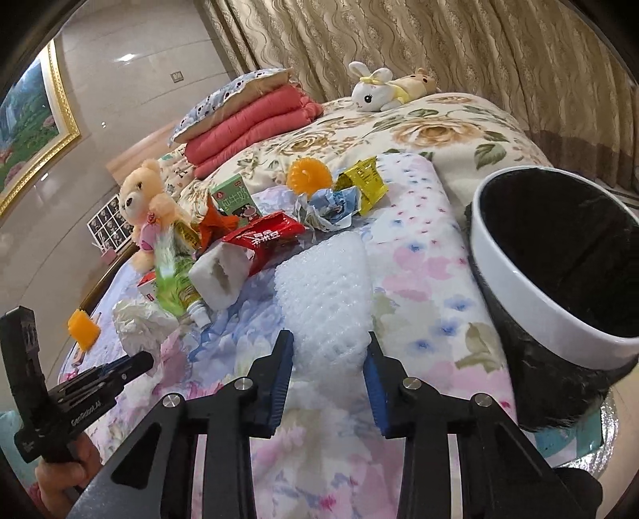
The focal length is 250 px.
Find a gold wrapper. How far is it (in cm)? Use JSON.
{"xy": [364, 184], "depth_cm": 26.0}
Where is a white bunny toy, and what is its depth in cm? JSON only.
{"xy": [380, 88], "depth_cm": 59.8}
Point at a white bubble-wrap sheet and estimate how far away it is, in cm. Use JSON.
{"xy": [324, 292], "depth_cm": 12.7}
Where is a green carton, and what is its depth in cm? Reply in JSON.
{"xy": [234, 200], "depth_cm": 31.9}
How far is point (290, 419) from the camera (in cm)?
13.1
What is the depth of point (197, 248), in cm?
24.2
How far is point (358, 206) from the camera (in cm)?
25.1
